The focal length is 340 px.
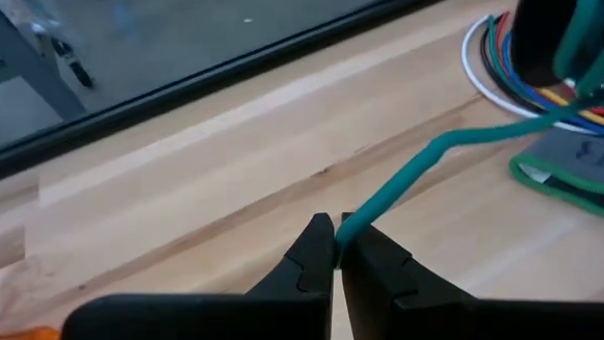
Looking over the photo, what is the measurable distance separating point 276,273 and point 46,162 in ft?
1.145

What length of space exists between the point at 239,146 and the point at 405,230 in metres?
0.160

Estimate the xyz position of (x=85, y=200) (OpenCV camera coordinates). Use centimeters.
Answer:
(-18.9, 2.6, 28.9)

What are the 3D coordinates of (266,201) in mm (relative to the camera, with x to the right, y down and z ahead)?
(-29, 25, 272)

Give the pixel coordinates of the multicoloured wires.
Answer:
(501, 69)

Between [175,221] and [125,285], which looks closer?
[125,285]

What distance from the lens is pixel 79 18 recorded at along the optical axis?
2.087 m

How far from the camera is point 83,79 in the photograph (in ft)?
5.308

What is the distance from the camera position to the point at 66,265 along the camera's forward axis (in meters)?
0.256

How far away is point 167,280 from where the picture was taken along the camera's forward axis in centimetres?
24.3

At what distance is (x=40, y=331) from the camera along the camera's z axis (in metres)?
0.208

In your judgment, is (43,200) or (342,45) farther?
(342,45)

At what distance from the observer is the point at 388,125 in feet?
0.996

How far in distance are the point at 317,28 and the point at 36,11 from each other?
4.477 feet

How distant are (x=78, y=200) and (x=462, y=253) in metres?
0.314

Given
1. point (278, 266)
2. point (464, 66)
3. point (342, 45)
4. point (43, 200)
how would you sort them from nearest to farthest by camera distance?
point (278, 266)
point (43, 200)
point (464, 66)
point (342, 45)

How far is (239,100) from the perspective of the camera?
13.37 inches

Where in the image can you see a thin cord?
(418, 168)

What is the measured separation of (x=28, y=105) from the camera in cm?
161.2
